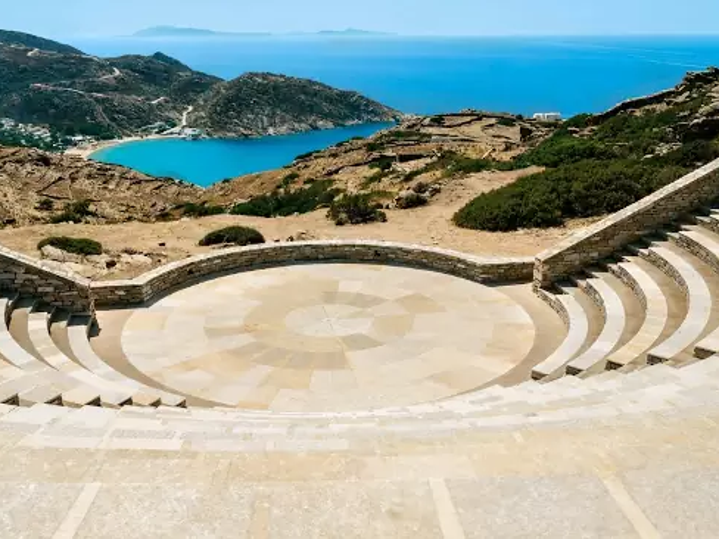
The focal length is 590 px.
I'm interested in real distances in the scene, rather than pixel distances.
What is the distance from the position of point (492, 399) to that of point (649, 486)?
13.7ft

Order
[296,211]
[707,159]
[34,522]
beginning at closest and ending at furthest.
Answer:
[34,522]
[707,159]
[296,211]

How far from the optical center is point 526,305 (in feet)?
46.4

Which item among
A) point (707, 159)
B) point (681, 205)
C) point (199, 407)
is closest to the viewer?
point (199, 407)

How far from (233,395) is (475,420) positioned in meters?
4.82

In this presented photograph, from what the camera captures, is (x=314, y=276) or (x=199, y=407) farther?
(x=314, y=276)

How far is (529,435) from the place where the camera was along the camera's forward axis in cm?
566

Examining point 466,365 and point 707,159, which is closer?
point 466,365

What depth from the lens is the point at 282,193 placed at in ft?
134

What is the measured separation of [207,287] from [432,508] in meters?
12.1

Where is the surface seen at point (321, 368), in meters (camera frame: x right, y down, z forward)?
(-0.72, 1.88, 11.17)

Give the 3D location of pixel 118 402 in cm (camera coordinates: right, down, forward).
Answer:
(-349, 193, 840)

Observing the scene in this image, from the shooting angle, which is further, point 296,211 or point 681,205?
point 296,211

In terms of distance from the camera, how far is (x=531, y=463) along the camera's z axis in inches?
197

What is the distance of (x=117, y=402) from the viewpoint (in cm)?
840

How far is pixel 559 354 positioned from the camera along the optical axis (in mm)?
11284

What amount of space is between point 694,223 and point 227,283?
11.9m

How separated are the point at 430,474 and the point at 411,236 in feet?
54.8

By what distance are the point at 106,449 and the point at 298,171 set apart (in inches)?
1814

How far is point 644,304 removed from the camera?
1265 centimetres

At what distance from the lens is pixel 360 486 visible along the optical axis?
14.8 feet

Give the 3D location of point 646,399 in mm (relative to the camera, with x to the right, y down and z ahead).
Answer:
(3342, 1525, 7117)

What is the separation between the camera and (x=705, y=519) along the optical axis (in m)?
4.21
